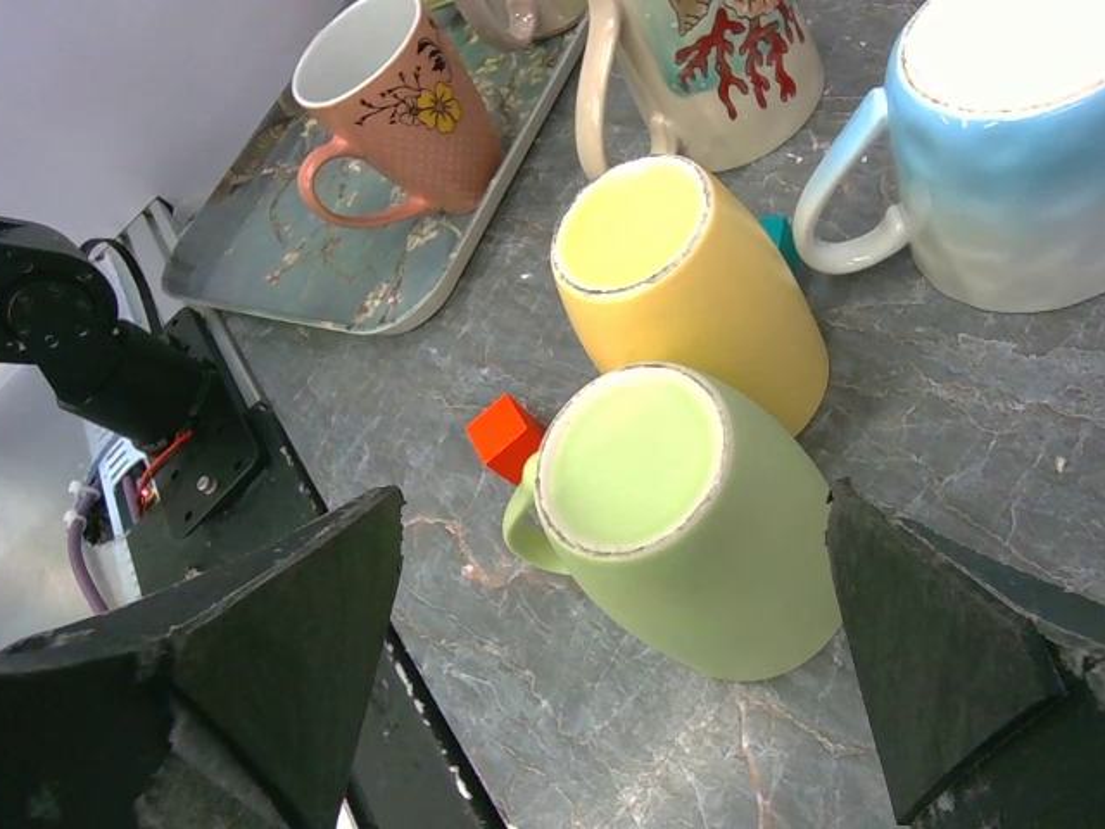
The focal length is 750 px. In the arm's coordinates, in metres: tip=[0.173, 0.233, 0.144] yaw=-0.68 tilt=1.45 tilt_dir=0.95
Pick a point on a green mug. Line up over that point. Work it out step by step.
Green mug: pixel (669, 505)
Spot straight below the gripper: (692, 569)
Error right in the image ≈ -0.001 m
Error up in the image ≈ 0.013 m
Image right, in the arm's axes = (cos(yaw), sin(yaw)) = (cos(-0.68), sin(-0.68)) = (0.778, -0.629)
Image up, in the arm's axes = (-sin(yaw), cos(yaw)) = (0.629, 0.778)
Move = error right × image right + error up × image up = -0.001 × (0.778, -0.629) + 0.013 × (0.629, 0.778) = (0.007, 0.011) m
Goal = tip + move = (0.173, 0.233) + (0.007, 0.011) = (0.180, 0.244) m
Distance to move = √(0.007² + 0.011²) = 0.013 m
Lined up before the move (within 0.02 m)? 0.013 < 0.02, so yes
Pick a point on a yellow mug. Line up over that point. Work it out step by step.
Yellow mug: pixel (672, 275)
Spot straight below the gripper: (692, 569)
Error right in the image ≈ 0.002 m
Error up in the image ≈ 0.085 m
Image right, in the arm's axes = (cos(yaw), sin(yaw)) = (cos(-0.68), sin(-0.68)) = (0.778, -0.629)
Image up, in the arm's axes = (-sin(yaw), cos(yaw)) = (0.629, 0.778)
Move = error right × image right + error up × image up = 0.002 × (0.778, -0.629) + 0.085 × (0.629, 0.778) = (0.055, 0.065) m
Goal = tip + move = (0.173, 0.233) + (0.055, 0.065) = (0.228, 0.298) m
Distance to move = √(0.055² + 0.065²) = 0.085 m
Lined up before the move (within 0.02 m)? 0.085 ≥ 0.02, so no
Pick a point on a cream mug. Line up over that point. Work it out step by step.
Cream mug: pixel (719, 56)
Spot straight below the gripper: (692, 569)
Error right in the image ≈ 0.014 m
Error up in the image ≈ 0.237 m
Image right, in the arm's axes = (cos(yaw), sin(yaw)) = (cos(-0.68), sin(-0.68)) = (0.778, -0.629)
Image up, in the arm's axes = (-sin(yaw), cos(yaw)) = (0.629, 0.778)
Move = error right × image right + error up × image up = 0.014 × (0.778, -0.629) + 0.237 × (0.629, 0.778) = (0.160, 0.176) m
Goal = tip + move = (0.173, 0.233) + (0.160, 0.176) = (0.333, 0.409) m
Distance to move = √(0.160² + 0.176²) = 0.238 m
Lined up before the move (within 0.02 m)? 0.238 ≥ 0.02, so no
